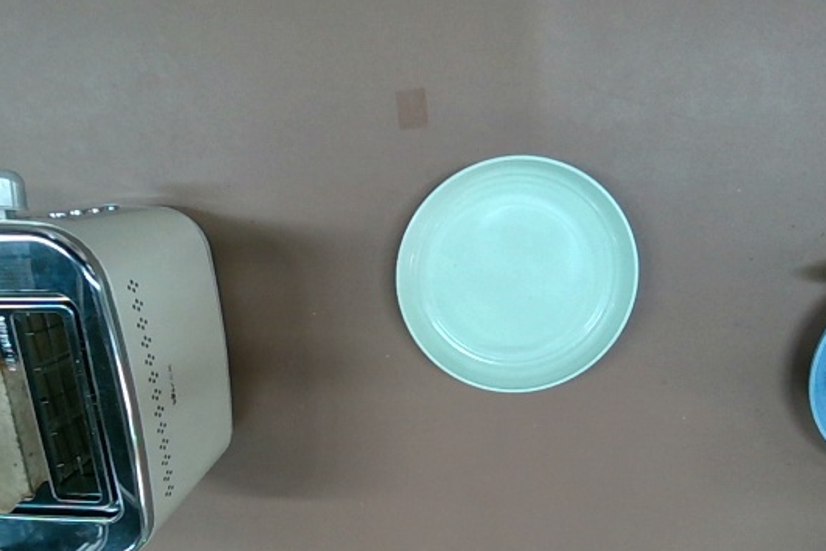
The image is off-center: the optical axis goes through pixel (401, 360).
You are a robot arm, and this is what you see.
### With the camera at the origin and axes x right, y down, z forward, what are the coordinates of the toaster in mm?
[-197, -36, 380]

